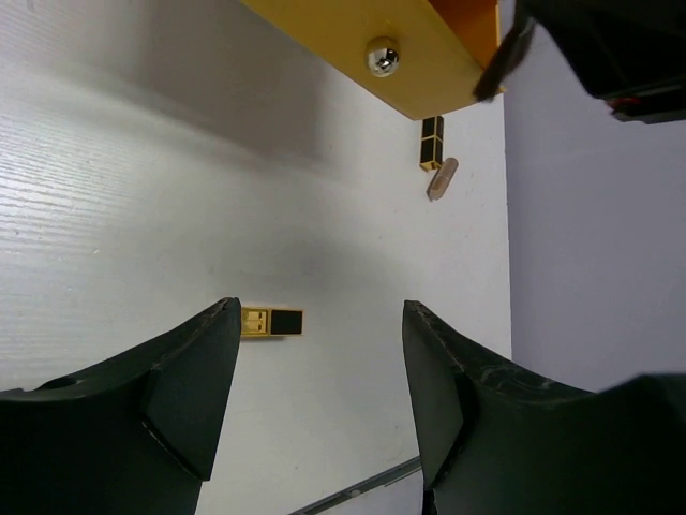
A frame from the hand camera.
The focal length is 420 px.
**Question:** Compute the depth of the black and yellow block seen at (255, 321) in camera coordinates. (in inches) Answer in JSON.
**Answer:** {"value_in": 12.6}

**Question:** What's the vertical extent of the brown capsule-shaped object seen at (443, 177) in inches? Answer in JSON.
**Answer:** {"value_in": 0.7}

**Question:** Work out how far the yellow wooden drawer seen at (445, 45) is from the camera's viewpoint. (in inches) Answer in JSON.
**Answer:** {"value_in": 10.3}

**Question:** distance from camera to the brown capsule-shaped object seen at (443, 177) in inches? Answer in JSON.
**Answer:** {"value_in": 22.9}

